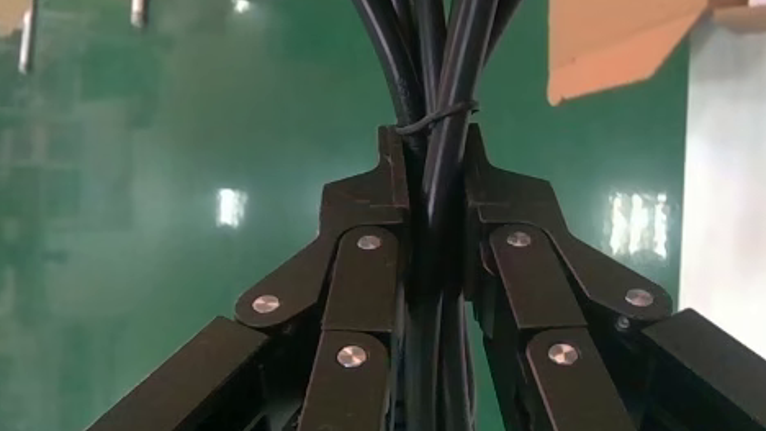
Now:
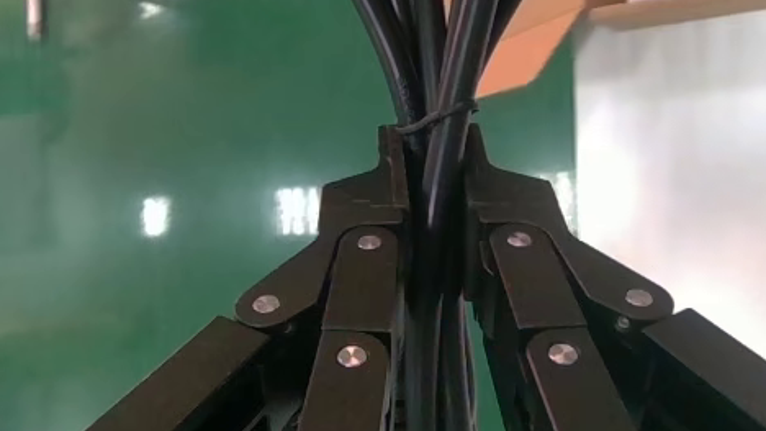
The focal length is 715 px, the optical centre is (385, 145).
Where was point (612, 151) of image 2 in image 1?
[719, 152]
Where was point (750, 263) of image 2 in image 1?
out of view
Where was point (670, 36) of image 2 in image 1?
out of view
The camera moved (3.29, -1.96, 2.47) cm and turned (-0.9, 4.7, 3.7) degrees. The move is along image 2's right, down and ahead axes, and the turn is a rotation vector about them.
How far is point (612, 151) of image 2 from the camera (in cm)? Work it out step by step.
In image 1: (719, 152)
Lens distortion: small
Corrected for the turn = (719, 152) rotated by (0.9, -4.7, -3.7) degrees = (650, 122)
Shift in x = 650 - 612 = 38 px
Pixels from centre = 650 - 385 = 265 px
Depth = (focal length * move right - pixels from centre * move ahead) / shift = (715 * 3.29 - 265 * 2.47) / 38 = (2352.35 - 654.55) / 38 = 1697.8 / 38 = 44.7 cm
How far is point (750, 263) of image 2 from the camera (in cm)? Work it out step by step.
In image 1: out of view, so can't triangulate
Estimated depth ≈ 39.7 cm
